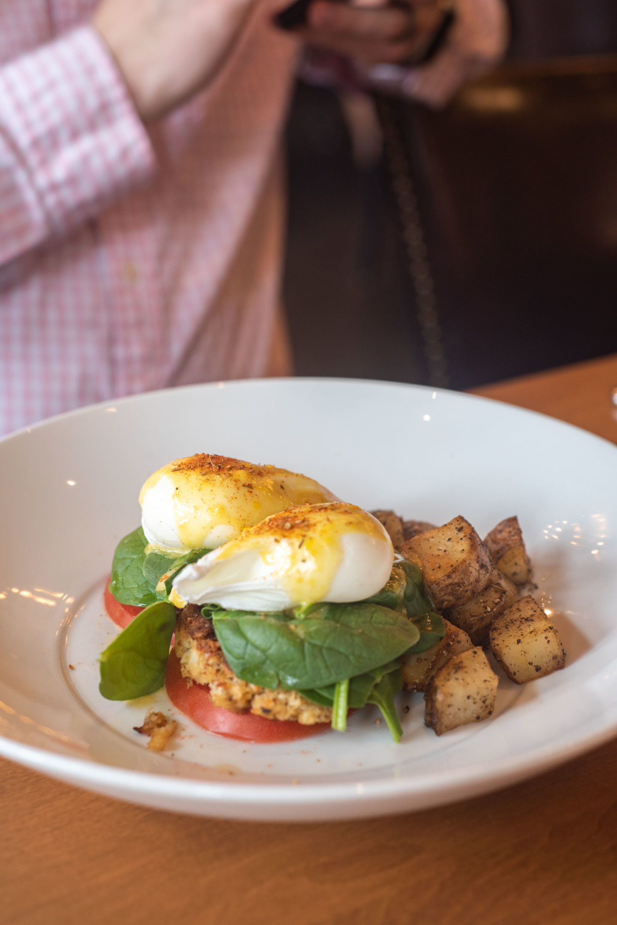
What size is the baby spinach leaf at (312, 644) along its longest edge?
A. 65 mm B. 30 mm
A
What size is the poached egg at (294, 561) along its longest edge?
A. 159 mm B. 17 mm C. 36 mm D. 75 mm
D
Can I get the width of the spinach stem at (341, 706)? Roughly is fine.
5 mm
What's the actual width across the roasted potato cube at (450, 562)?
A. 14 mm B. 49 mm C. 26 mm
C
How far into the scene is the roasted potato cube at (450, 562), counting from the camera?
A. 217 mm B. 426 mm C. 111 mm
B
